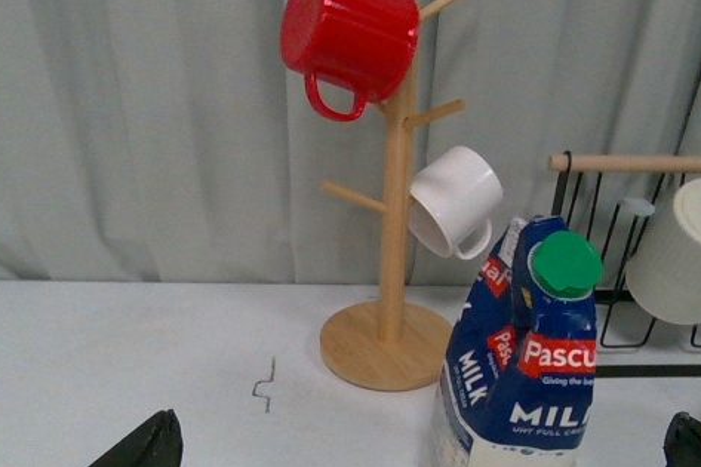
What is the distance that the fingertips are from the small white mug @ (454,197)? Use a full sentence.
The distance from the fingertips to the small white mug @ (454,197) is 392 millimetres.

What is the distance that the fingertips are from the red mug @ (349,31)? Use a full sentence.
The distance from the fingertips to the red mug @ (349,31) is 324 millimetres.

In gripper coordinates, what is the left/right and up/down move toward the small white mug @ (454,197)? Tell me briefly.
It's 68 millimetres to the right and 103 millimetres down.

